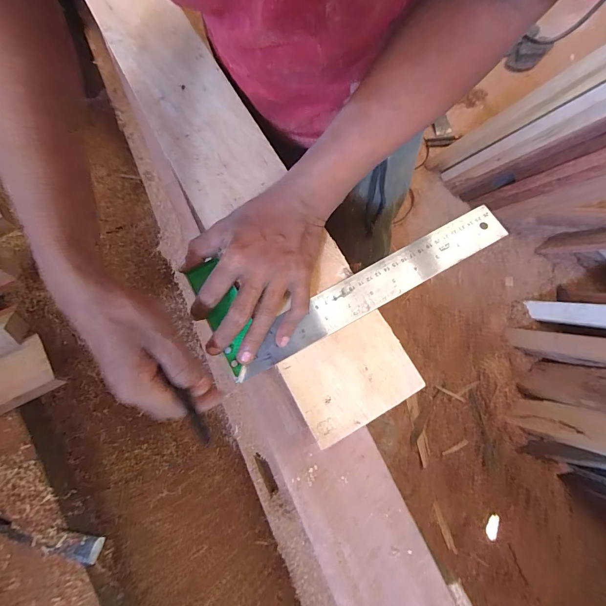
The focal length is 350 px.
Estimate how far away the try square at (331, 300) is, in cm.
34.5
